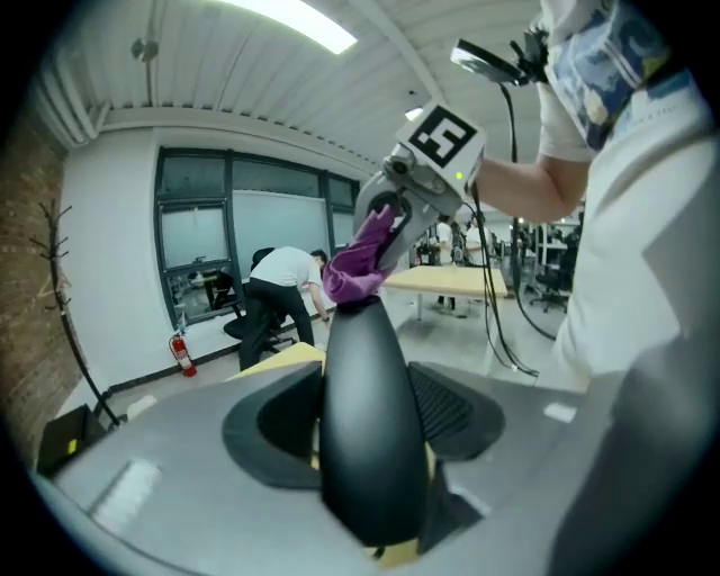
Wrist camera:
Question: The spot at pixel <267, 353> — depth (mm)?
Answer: approx. 1623 mm

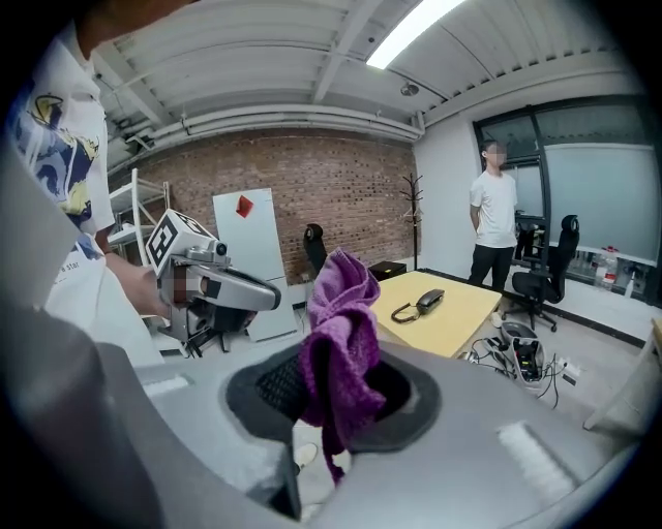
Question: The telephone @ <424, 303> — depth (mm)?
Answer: approx. 530 mm

